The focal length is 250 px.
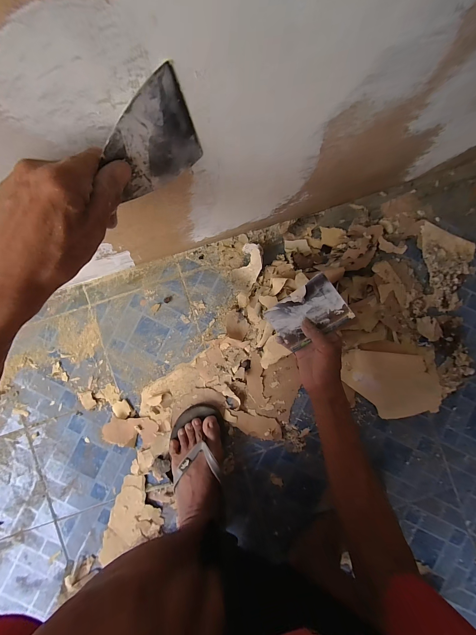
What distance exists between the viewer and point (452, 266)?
1.720ft

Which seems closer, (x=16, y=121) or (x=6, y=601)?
(x=16, y=121)

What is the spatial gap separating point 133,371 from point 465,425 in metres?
0.711

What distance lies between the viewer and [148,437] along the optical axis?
0.512m

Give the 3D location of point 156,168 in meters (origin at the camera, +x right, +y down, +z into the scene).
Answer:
(-0.075, -0.137, 0.228)

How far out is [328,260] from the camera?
1.694ft

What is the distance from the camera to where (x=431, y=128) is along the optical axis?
13.50 inches

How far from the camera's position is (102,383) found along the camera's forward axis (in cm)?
51.5

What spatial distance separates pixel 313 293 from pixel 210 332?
0.749 feet

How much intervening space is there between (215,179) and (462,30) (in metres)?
0.246

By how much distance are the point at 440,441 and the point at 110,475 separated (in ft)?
2.303

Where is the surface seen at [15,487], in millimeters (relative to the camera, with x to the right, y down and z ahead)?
(-459, 351, 512)

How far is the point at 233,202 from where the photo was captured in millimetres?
378

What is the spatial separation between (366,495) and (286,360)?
244 millimetres

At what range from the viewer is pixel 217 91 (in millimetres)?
195

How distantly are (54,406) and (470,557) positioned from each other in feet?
3.090

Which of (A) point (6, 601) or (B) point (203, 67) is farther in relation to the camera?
(A) point (6, 601)

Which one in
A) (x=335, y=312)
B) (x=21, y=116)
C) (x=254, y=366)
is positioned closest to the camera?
(x=21, y=116)

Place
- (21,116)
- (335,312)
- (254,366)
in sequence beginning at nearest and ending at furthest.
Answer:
(21,116) < (335,312) < (254,366)

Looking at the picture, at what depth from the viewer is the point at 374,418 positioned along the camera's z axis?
20.58 inches

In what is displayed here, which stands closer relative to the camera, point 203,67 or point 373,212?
point 203,67

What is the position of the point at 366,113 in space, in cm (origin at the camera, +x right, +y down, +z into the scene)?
(14.0, -22.3, 27.1)

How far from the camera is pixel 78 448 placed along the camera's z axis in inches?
20.30
